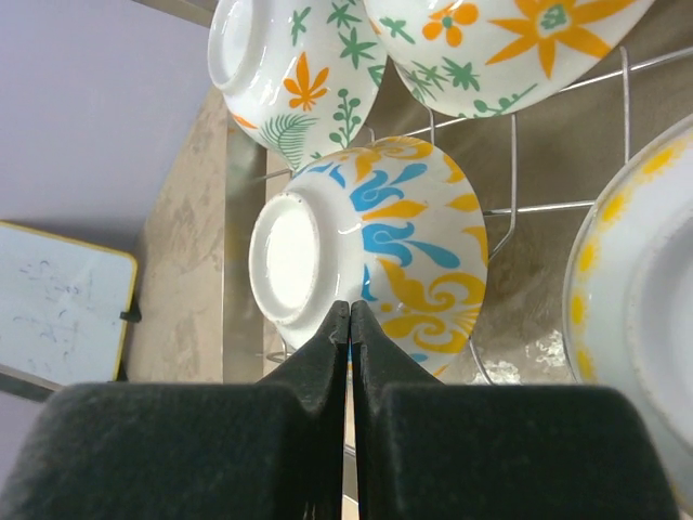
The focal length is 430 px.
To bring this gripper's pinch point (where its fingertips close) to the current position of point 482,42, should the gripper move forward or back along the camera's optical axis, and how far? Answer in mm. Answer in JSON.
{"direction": "back", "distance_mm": 20}

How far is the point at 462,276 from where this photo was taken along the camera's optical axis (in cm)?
15.5

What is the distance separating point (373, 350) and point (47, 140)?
0.590m

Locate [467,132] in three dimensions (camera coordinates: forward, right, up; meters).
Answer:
(0.225, 0.060, 0.071)

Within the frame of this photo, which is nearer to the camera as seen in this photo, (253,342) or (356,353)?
(356,353)

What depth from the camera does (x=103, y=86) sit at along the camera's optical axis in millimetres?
468

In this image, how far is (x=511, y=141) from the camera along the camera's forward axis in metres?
0.206

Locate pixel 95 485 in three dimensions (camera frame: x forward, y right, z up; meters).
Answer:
(0.030, -0.019, -0.016)

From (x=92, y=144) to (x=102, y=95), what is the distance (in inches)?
3.36

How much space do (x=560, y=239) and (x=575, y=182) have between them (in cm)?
2.6

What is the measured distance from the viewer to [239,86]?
211 mm

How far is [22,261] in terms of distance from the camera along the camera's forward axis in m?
0.639

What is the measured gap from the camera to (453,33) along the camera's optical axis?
0.130m

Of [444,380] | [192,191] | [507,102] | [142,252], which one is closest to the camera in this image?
[507,102]

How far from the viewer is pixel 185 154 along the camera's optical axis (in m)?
0.557

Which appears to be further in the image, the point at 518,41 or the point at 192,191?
the point at 192,191

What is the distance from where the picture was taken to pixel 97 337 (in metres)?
0.707

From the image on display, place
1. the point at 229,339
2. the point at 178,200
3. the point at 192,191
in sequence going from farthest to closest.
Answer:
the point at 178,200, the point at 192,191, the point at 229,339

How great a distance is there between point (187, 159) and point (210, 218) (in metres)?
0.115

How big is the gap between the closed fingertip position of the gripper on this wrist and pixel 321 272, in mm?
18

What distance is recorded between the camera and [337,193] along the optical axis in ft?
0.523

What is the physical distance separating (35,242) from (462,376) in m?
0.679

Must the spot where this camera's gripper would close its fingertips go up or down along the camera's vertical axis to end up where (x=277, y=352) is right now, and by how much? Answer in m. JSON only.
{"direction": "down", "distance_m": 0.045}

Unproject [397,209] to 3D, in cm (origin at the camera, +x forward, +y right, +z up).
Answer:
(15.2, 1.6, 2.0)

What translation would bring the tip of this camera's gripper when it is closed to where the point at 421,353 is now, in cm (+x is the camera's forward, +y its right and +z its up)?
(0.7, 2.6, -1.6)

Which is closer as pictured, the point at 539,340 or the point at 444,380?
the point at 539,340

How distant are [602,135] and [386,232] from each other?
0.105 meters
